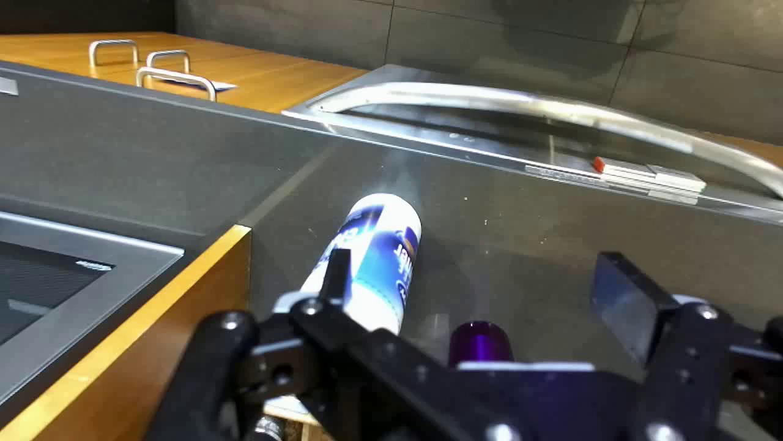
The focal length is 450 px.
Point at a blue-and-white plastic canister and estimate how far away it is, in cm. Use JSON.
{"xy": [379, 233], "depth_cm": 36.3}
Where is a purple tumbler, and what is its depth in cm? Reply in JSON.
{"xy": [479, 339], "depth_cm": 46.7}
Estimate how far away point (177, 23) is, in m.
1.33
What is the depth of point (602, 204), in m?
0.42
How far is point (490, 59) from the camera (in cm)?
120.0
